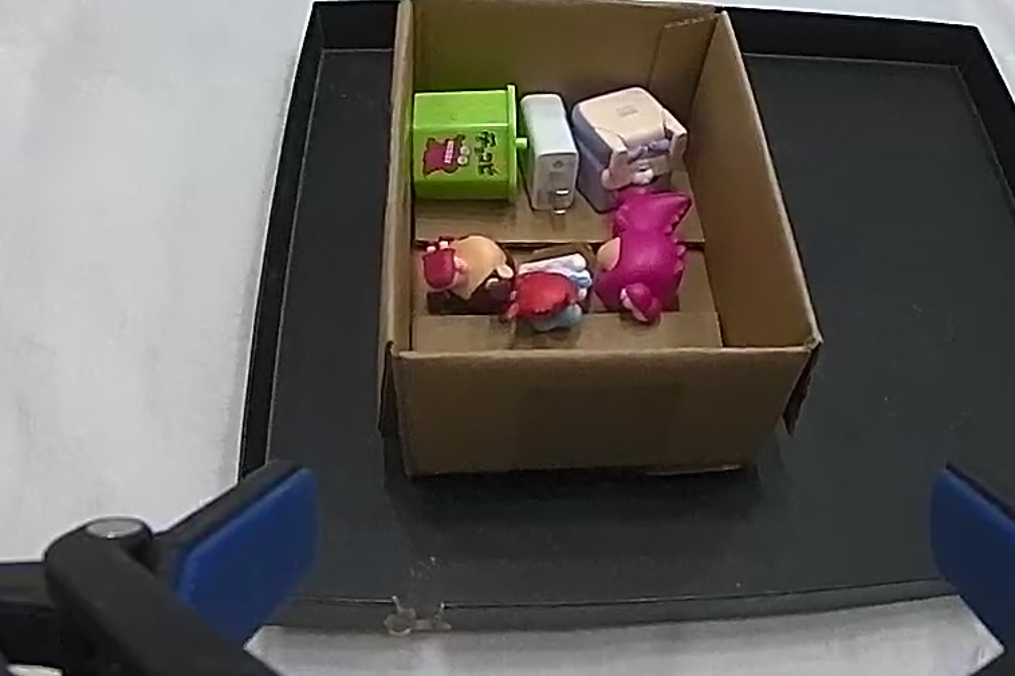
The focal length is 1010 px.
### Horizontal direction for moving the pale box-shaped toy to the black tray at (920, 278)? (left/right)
Right

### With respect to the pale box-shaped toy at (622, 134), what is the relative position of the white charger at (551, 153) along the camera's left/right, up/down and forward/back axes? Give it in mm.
Left by 33 mm, then down by 9 mm, then back by 4 mm

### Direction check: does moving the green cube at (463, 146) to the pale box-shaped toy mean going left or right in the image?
Right

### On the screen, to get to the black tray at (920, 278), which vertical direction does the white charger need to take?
Down

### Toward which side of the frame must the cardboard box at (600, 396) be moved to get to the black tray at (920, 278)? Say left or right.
Right

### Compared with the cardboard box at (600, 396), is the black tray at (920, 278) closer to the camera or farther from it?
Farther

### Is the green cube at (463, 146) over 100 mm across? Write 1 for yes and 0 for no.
0

